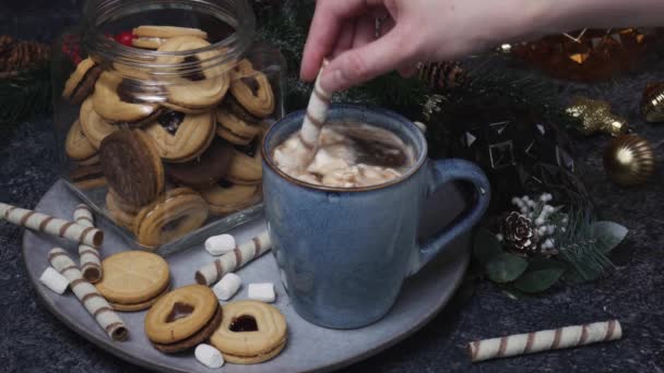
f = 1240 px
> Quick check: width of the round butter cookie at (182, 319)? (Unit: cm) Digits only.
4.4
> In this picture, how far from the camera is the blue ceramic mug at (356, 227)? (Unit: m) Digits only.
0.666
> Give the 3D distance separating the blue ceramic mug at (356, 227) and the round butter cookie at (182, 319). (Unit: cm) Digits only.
11.2
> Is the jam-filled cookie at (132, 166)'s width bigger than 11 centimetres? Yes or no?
no
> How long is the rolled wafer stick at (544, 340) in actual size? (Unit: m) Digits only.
0.090
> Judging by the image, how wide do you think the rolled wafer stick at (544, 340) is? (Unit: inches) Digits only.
0.5
